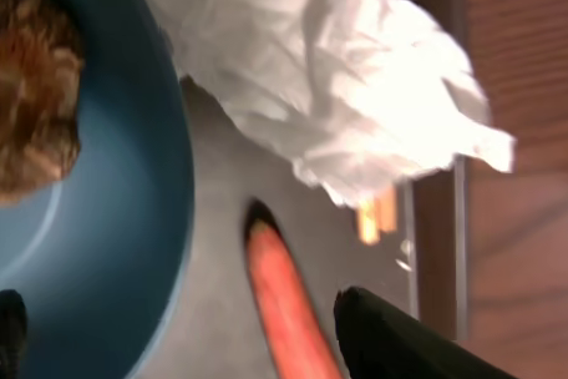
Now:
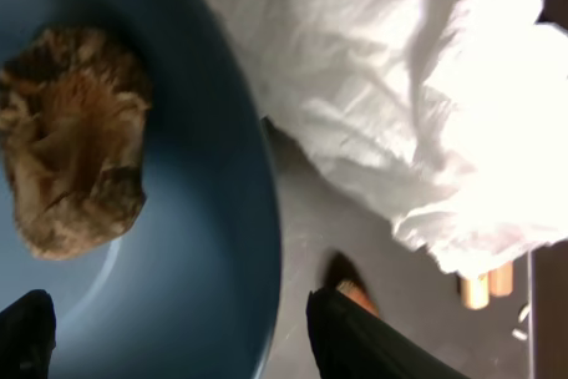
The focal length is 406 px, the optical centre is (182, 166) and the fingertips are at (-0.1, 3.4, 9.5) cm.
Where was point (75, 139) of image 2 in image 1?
[14, 92]
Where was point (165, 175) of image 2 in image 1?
[99, 128]
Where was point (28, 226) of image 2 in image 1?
out of view
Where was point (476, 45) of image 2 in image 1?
[352, 14]
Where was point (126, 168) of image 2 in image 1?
[63, 119]
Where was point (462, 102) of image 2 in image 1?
[344, 61]
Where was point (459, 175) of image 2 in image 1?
[344, 122]
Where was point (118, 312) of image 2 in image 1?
[61, 257]
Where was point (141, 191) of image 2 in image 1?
[77, 139]
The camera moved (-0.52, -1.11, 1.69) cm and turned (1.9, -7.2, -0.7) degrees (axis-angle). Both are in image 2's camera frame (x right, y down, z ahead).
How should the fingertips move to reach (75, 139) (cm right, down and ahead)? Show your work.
Same point in image 1: (14, 92)
Lens distortion: small
Corrected for the turn = (14, 92) rotated by (-1.9, 7.2, 0.7) degrees = (73, 107)
Shift in y = 107 − 139 = -32 px
Pixels from centre = 107 − 166 = -59 px
Depth = (focal length × move down − pixels from centre × move ahead) ÷ shift = (406 × (-1.11) − (-59) × 1.69) ÷ (-32) = (-450.66 − (-99.71)) ÷ (-32) = -350.95 ÷ (-32) = 11.0 cm
Right of the camera = (x − centre x) × depth ÷ focal length = (75 − 182) × 11.0 ÷ 406 = -2.9 cm
Down from the camera = (y − centre y) × depth ÷ focal length = (139 − 166) × 11.0 ÷ 406 = -0.7 cm
From the fingertips = (right, down, depth) − fingertips = (-2.9, -0.7, 11.0) − (-0.1, 3.4, 9.5) = (-2.8, -4.1, 1.5) cm
If I closed now, would that point be between the fingertips? no
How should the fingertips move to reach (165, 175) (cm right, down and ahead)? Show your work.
Same point in image 1: (99, 128)
Lens distortion: small
Corrected for the turn = (99, 128) rotated by (-1.9, 7.2, 0.7) degrees = (152, 141)
Shift in y = 141 − 175 = -34 px
Pixels from centre = 141 − 166 = -25 px
Depth = (focal length × move down − pixels from centre × move ahead) ÷ shift = (406 × (-1.11) − (-25) × 1.69) ÷ (-34) = (-450.66 − (-42.25)) ÷ (-34) = -408.41 ÷ (-34) = 12.0 cm
Right of the camera = (x − centre x) × depth ÷ focal length = (165 − 182) × 12.0 ÷ 406 = -0.5 cm
Down from the camera = (y − centre y) × depth ÷ focal length = (175 − 166) × 12.0 ÷ 406 = 0.3 cm
From the fingertips = (right, down, depth) − fingertips = (-0.5, 0.3, 12.0) − (-0.1, 3.4, 9.5) = (-0.4, -3.1, 2.5) cm
If I closed now, would that point be between the fingertips? no
